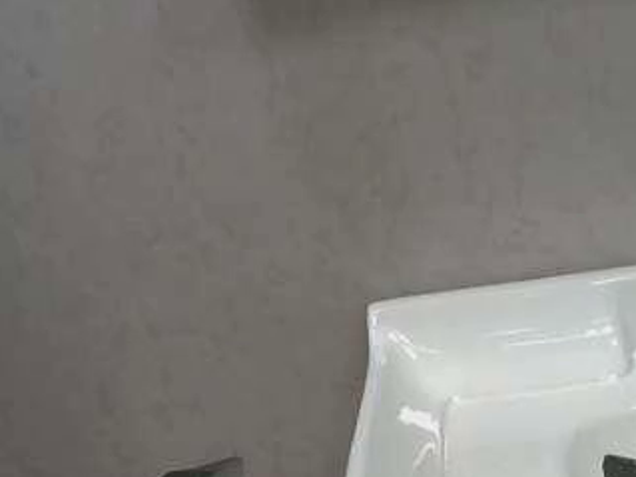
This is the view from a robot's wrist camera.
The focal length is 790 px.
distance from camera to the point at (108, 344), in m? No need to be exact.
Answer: The depth is 0.75 metres.
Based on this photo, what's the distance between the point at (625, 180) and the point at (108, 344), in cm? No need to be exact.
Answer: 49 centimetres
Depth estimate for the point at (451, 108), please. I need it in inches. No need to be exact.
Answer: Estimated at 26 inches.
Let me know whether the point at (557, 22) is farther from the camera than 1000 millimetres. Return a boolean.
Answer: False
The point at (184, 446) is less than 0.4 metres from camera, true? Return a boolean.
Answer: False
